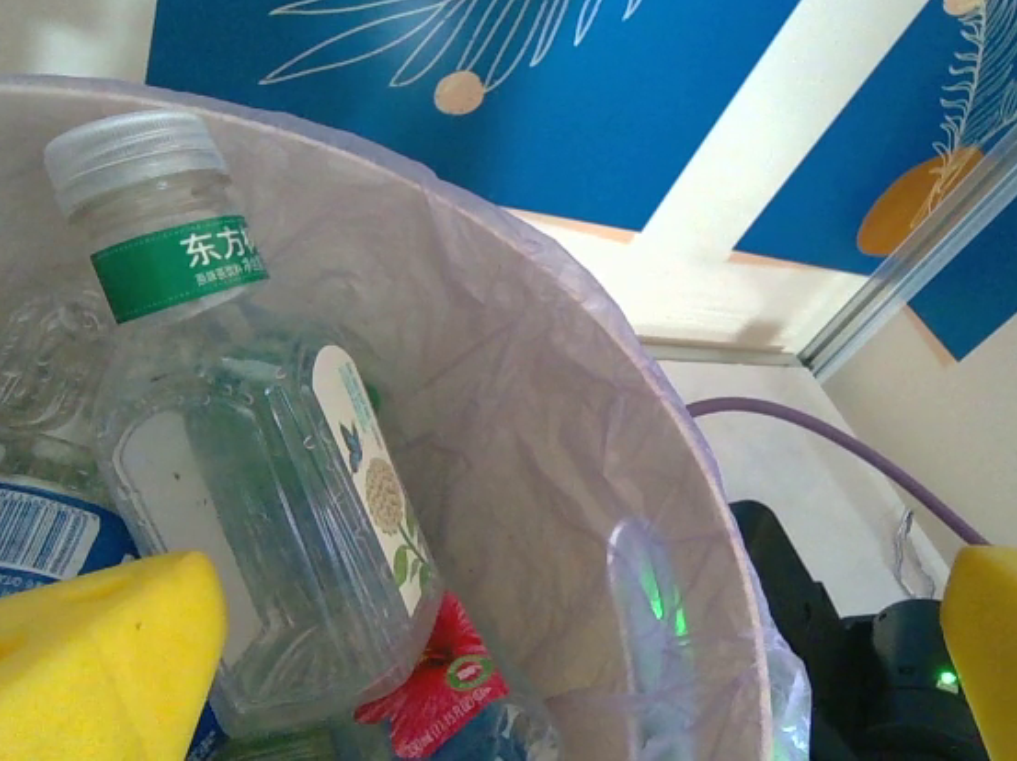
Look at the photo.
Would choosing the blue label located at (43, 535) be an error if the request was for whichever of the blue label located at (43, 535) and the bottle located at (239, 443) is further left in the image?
no

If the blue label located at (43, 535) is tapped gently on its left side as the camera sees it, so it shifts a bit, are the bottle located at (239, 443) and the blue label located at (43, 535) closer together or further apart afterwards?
closer together

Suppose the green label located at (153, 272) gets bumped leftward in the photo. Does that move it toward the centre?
no

